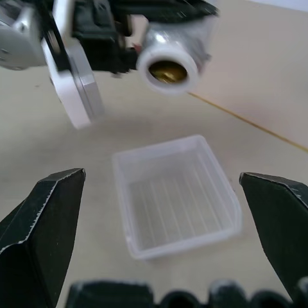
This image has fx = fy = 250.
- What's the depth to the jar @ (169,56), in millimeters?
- 170 mm.
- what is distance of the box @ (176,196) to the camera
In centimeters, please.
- 28.1 cm.
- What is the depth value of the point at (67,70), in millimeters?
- 158 mm.
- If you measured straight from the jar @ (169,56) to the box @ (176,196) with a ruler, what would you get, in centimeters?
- 15.8 cm.
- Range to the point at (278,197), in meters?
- 0.080 m.
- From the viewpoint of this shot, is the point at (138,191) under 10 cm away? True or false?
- False.
